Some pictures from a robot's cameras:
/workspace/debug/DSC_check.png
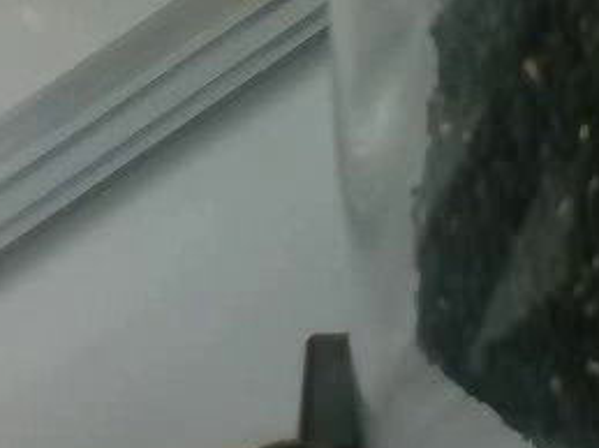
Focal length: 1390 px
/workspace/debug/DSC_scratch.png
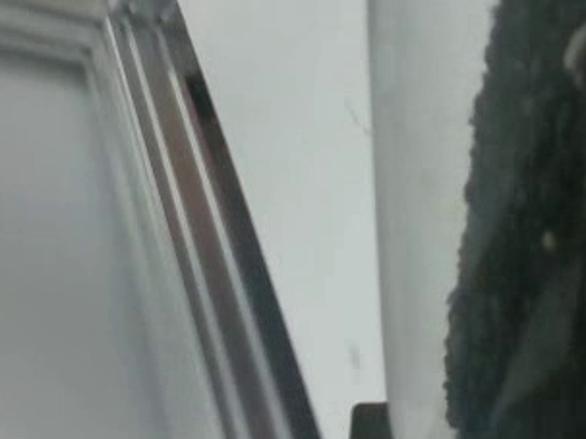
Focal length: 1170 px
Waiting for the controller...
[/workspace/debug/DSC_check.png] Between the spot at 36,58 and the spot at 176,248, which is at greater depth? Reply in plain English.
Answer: Of the two, the spot at 36,58 and the spot at 176,248, the farther is the spot at 36,58.
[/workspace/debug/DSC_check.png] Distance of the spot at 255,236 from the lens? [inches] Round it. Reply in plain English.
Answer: The spot at 255,236 has a depth from the camera of 35 in.
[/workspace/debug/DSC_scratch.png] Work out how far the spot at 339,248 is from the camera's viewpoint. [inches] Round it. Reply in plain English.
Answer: From the lens, the spot at 339,248 is about 23 in away.
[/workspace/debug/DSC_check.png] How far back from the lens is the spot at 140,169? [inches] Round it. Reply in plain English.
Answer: The distance between the lens and the spot at 140,169 is 38 in.
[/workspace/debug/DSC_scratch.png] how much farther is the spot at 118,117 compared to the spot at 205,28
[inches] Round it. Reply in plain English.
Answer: From the camera, the spot at 118,117 is more distant than the spot at 205,28 by 7 in.
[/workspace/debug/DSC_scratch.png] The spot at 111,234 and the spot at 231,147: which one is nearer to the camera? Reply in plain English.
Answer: In the comparison between the spot at 111,234 and the spot at 231,147, the closer to the camera is the spot at 231,147.
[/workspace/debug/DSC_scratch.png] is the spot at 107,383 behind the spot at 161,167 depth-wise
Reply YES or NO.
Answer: NO
